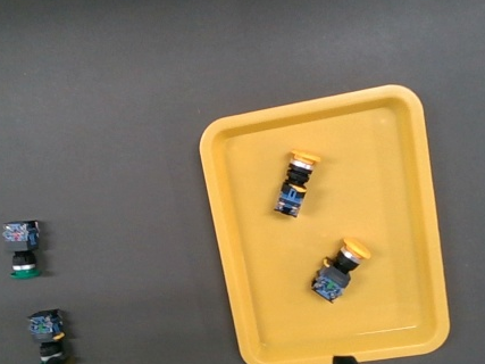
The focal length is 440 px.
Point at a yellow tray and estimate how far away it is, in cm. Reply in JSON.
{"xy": [370, 195], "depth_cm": 54.9}
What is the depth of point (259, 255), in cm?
58.0
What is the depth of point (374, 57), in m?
0.523
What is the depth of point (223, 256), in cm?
56.0
